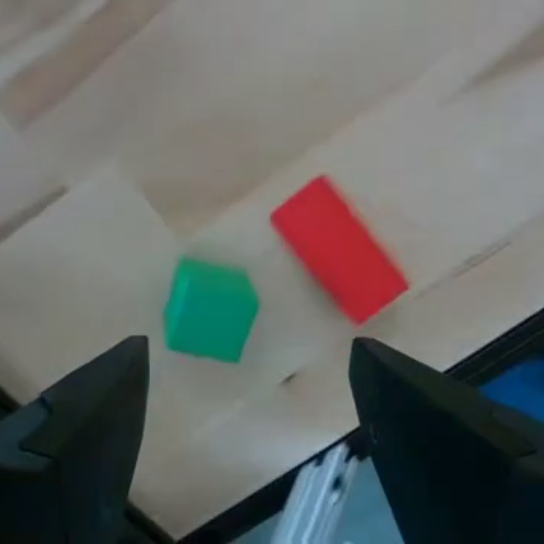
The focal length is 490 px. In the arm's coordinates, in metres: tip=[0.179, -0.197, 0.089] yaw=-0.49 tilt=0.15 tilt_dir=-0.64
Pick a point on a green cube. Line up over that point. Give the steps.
Green cube: pixel (212, 307)
Going straight down, the gripper lands at: (200, 231)
Gap right in the picture: about 0.002 m
Gap up in the picture: about -0.025 m
Picture right, in the arm's axes = (cos(yaw), sin(yaw)) = (cos(-0.49), sin(-0.49)) = (0.882, -0.471)
Picture up, in the arm's axes = (-sin(yaw), cos(yaw)) = (0.471, 0.882)
Move = gap right * picture right + gap up * picture up = 0.002 * (0.882, -0.471) + (-0.025) * (0.471, 0.882) = (-0.010, -0.023) m
New position = tip + move = (0.179, -0.197) + (-0.010, -0.023) = (0.169, -0.220) m
Distance to move = sqrt((-0.010)^2 + (-0.023)^2) = 0.025 m
Lined up before the move (within 0.02 m)? 0.025 >= 0.02, so no
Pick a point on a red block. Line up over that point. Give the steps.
Red block: pixel (346, 259)
Going straight down, the gripper lands at: (200, 231)
Gap right in the picture: about 0.060 m
Gap up in the picture: about -0.011 m
Picture right, in the arm's axes = (cos(yaw), sin(yaw)) = (cos(-0.49), sin(-0.49)) = (0.882, -0.471)
Picture up, in the arm's axes = (-sin(yaw), cos(yaw)) = (0.471, 0.882)
Move = gap right * picture right + gap up * picture up = 0.060 * (0.882, -0.471) + (-0.011) * (0.471, 0.882) = (0.048, -0.038) m
New position = tip + move = (0.179, -0.197) + (0.048, -0.038) = (0.227, -0.235) m
Distance to move = sqrt(0.048^2 + (-0.038)^2) = 0.061 m
Lined up before the move (within 0.02 m)? 0.061 >= 0.02, so no
